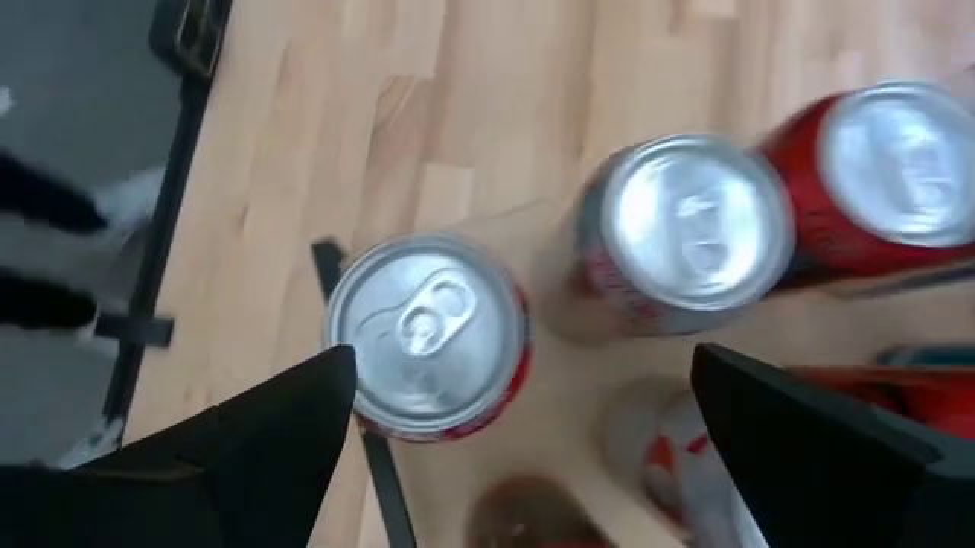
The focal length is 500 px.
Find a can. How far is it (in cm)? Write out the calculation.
Position in the image: (872, 152)
Edges: (859, 90), (892, 271)
Apparent size = √((892 - 859)² + (271 - 90)²) = 184 px
Actual size ≈ 5.9 cm
Depth = focal length × actual size / apparent size = 500 × 5.9 / 184 = 16.0 cm
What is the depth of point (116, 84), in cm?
132.0
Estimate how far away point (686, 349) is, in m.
0.407
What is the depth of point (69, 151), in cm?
127.9
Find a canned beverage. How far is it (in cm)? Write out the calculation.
Position in the image: (428, 306)
Edges: (393, 240), (471, 431)
Apparent size = √((471 - 393)² + (431 - 240)²) = 206 px
Actual size ≈ 5.6 cm
Depth = focal length × actual size / apparent size = 500 × 5.6 / 206 = 13.6 cm
